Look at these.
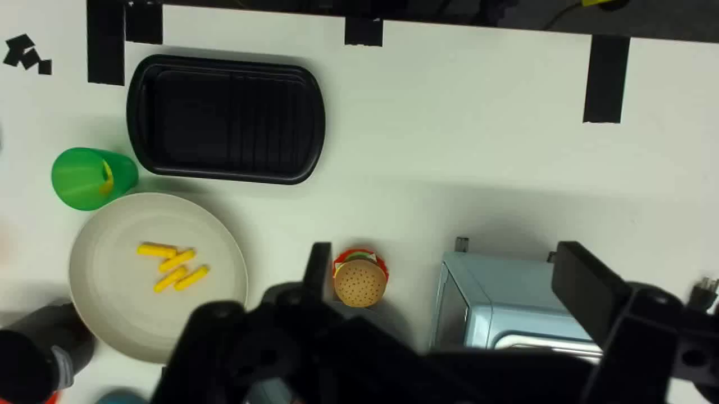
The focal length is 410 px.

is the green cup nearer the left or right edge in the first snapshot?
Left
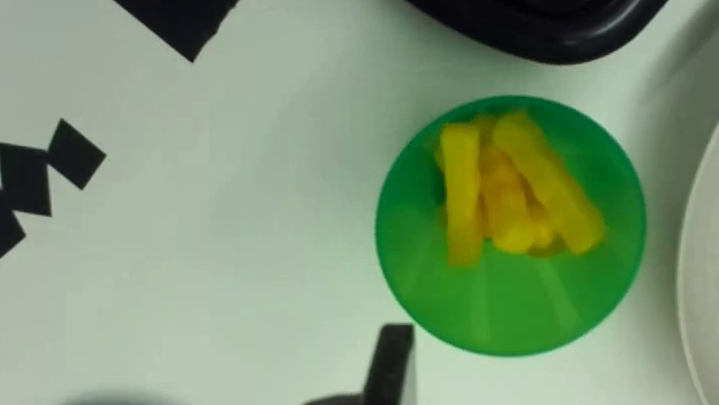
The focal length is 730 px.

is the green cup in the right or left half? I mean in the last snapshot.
Right
